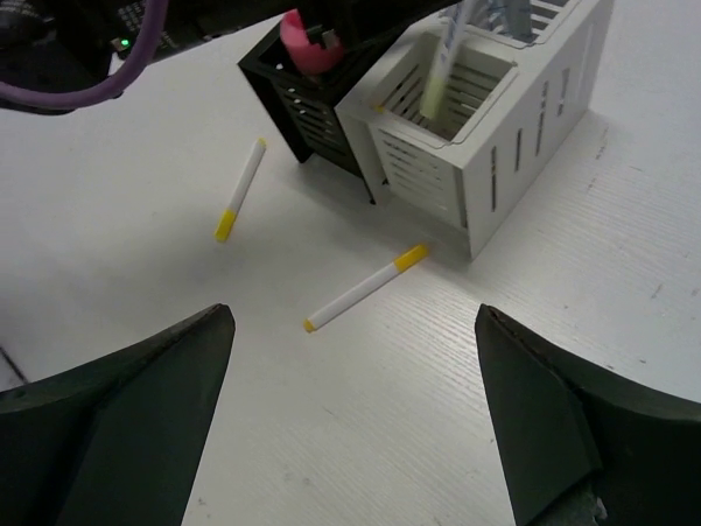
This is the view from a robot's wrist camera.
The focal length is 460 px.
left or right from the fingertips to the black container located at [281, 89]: Left.
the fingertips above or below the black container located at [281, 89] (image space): Below.
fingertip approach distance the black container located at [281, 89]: 26.9 cm.
